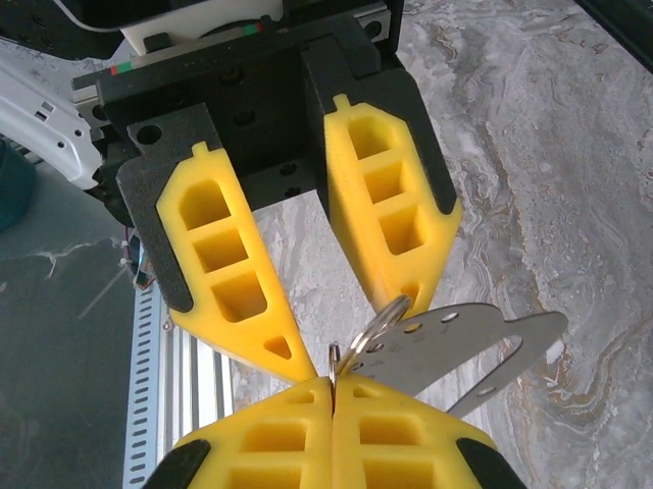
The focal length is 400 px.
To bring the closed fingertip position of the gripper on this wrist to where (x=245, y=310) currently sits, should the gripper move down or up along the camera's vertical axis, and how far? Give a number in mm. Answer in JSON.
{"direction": "up", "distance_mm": 18}

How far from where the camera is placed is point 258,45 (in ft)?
0.345

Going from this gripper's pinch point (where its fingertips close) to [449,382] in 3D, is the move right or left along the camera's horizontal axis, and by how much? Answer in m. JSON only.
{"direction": "right", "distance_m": 0.101}

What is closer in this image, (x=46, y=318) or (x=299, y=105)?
(x=299, y=105)

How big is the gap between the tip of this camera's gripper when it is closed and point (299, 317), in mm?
321

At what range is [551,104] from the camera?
1.392 ft

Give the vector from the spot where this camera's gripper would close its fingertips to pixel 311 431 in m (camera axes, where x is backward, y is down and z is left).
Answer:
(0.026, -0.004, 0.004)

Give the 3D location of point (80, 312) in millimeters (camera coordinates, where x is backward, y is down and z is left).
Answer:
(-527, 90, 330)

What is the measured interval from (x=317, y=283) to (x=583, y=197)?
0.268 metres

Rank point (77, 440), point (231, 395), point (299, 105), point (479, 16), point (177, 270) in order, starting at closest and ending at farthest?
point (177, 270), point (299, 105), point (231, 395), point (77, 440), point (479, 16)

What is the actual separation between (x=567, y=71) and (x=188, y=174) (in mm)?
485

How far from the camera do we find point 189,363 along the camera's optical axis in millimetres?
433

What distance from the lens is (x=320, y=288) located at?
418mm

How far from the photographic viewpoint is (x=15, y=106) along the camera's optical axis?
33.4 centimetres

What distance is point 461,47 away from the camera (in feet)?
1.663

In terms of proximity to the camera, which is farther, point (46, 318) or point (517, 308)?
point (46, 318)

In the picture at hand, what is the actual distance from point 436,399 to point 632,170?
276 mm

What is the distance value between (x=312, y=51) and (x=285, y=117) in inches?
0.95

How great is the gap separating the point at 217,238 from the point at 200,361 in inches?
14.79

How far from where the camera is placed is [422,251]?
0.319ft

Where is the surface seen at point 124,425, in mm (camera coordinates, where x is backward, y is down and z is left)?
(-425, 194, 218)

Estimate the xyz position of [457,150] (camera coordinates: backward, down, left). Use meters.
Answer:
(-0.438, -0.105, -0.143)

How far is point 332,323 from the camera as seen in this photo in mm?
396

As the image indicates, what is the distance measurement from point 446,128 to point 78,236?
0.548 metres

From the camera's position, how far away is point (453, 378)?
0.335 meters

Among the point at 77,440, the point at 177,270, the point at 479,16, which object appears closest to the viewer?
the point at 177,270

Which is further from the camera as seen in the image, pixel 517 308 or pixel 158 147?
pixel 517 308
